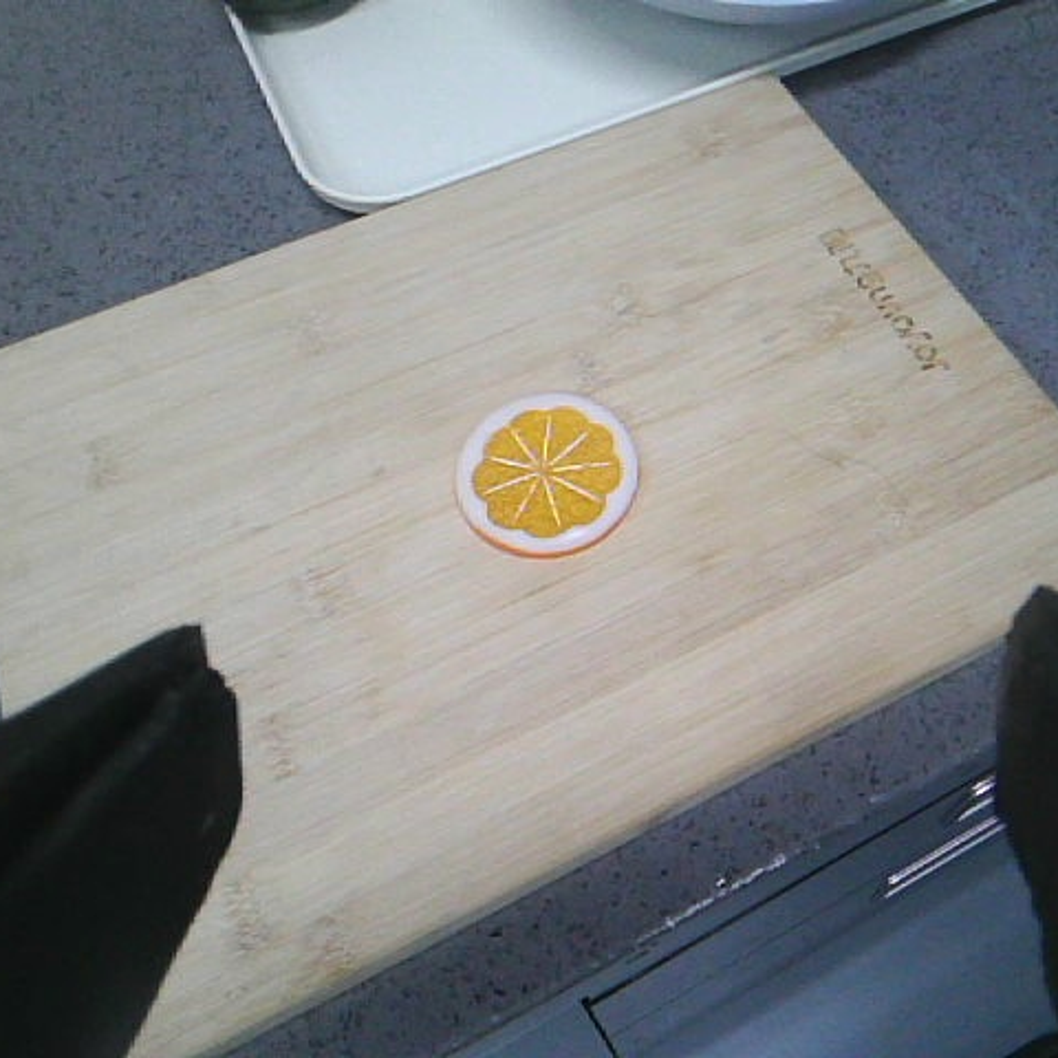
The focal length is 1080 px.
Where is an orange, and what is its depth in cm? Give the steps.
Pixel: (547, 468)
Edge pixels: (459, 473), (635, 473)
Span in pixels = 635 - 459 = 176 px
Real span: about 5.5 cm
Depth = focal length * real span / span in pixels = 1080 * 5.5 / 176 = 33.8 cm
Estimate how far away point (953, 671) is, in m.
0.313
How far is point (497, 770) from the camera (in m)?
0.293
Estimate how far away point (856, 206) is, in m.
0.390
